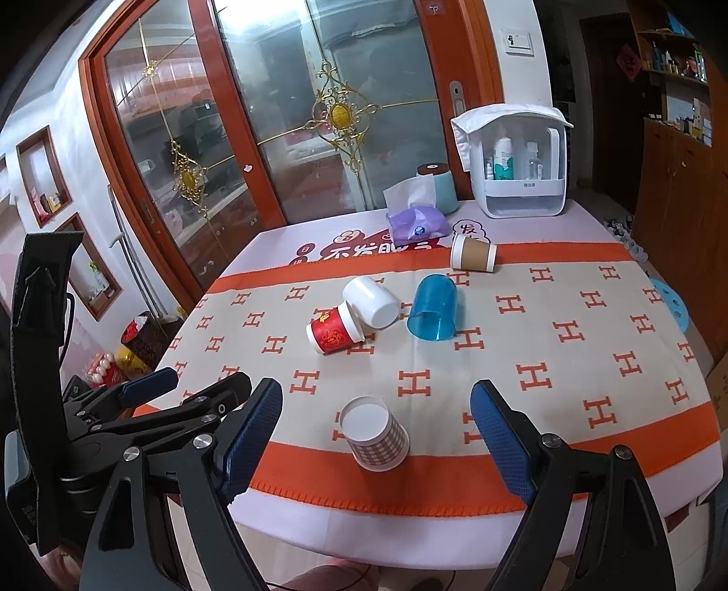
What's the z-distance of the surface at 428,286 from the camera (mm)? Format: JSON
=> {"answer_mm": 452}
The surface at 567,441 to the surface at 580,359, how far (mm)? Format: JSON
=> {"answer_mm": 139}
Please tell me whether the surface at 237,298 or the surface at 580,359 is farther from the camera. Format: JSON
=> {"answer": "surface at 237,298"}
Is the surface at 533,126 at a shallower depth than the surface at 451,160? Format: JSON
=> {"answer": true}
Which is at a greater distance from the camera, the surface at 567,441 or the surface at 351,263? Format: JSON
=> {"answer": "surface at 351,263"}
